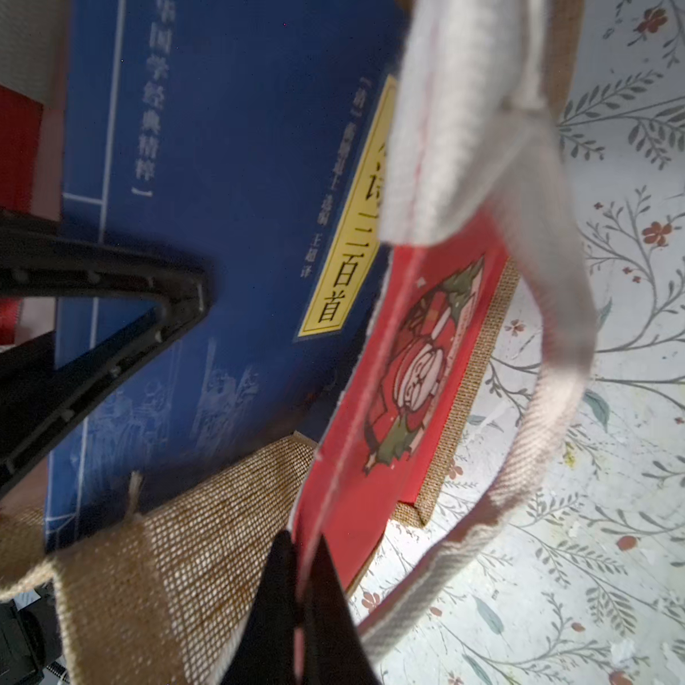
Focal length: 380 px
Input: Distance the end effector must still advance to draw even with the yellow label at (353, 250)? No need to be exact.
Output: 10 cm
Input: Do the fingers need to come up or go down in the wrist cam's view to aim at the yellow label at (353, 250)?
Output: Up
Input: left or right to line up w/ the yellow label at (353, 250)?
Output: Right
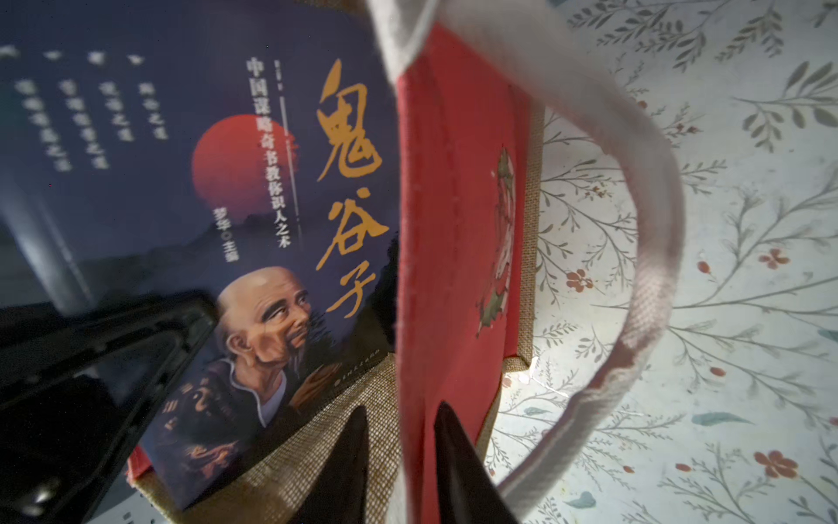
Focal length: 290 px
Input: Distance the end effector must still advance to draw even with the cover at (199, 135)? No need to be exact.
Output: 3 cm
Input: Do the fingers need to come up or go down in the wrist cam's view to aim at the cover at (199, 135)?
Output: Up
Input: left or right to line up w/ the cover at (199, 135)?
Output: Left
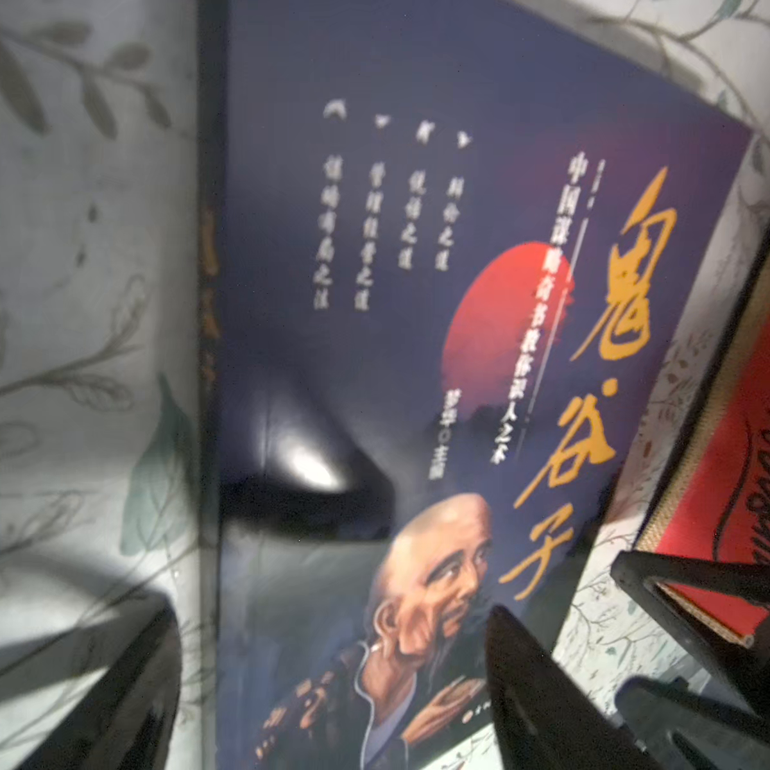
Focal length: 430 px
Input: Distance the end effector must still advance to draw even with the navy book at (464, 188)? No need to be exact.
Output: 2 cm
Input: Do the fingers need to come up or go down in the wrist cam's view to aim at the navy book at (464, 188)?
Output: Up
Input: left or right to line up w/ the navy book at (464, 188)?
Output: Right
